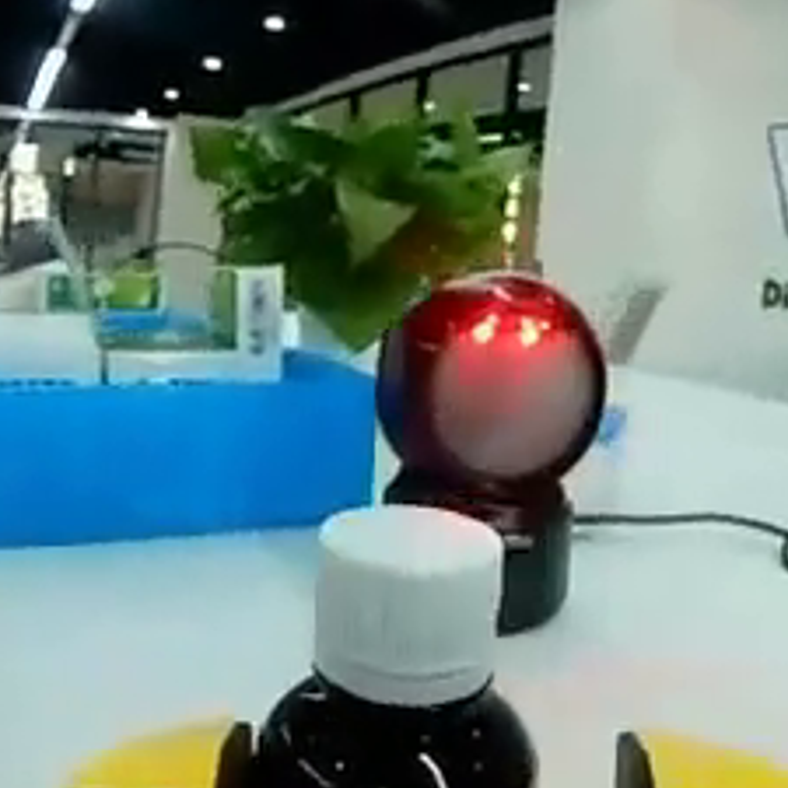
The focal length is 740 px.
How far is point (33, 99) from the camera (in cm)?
544.1
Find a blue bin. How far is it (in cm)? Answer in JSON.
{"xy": [54, 460], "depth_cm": 29.8}
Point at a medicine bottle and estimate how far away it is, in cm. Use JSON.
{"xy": [397, 775], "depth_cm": 9.5}
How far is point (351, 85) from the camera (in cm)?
558.1
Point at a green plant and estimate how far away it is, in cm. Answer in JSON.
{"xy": [372, 215], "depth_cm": 59.8}
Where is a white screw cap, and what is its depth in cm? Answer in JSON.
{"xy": [411, 576], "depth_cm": 9.9}
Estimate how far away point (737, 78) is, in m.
2.606
